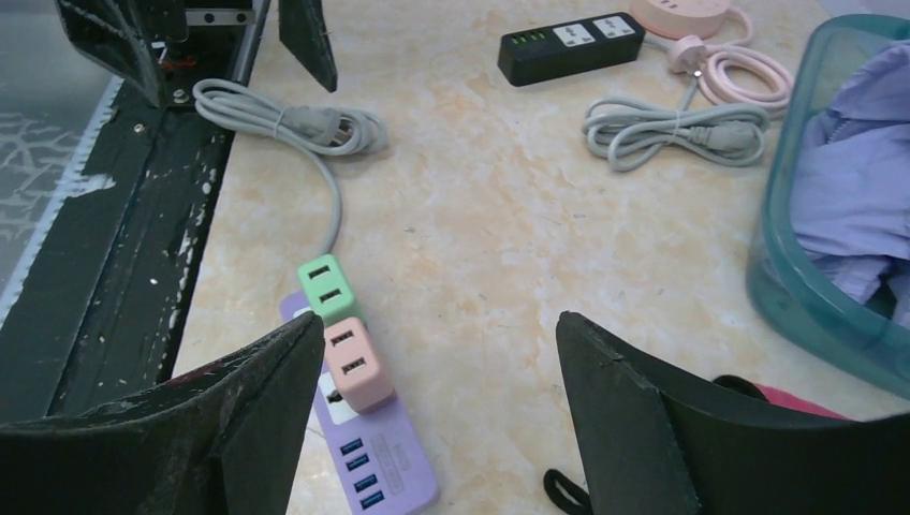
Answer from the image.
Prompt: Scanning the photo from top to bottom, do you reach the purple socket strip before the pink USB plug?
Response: No.

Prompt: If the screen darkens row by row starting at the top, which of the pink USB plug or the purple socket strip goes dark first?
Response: The pink USB plug.

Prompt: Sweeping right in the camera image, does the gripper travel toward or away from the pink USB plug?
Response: Away from.

